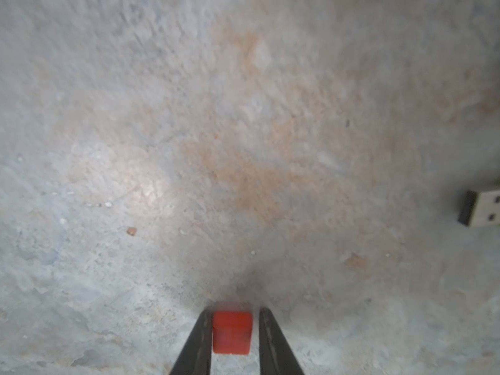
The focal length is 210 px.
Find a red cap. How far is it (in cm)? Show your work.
Location: (231, 331)
Edges: (231, 354), (232, 311)
Size in pixels = √((232 - 231)² + (354 - 311)²) = 43 px
Physical size ≈ 1.8 cm
Distance from the camera = focal length · physical size / size in pixels = 210 · 1.8 / 43 = 8.8 cm
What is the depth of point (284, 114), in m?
0.066
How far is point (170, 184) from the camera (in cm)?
7.4
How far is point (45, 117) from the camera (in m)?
0.066
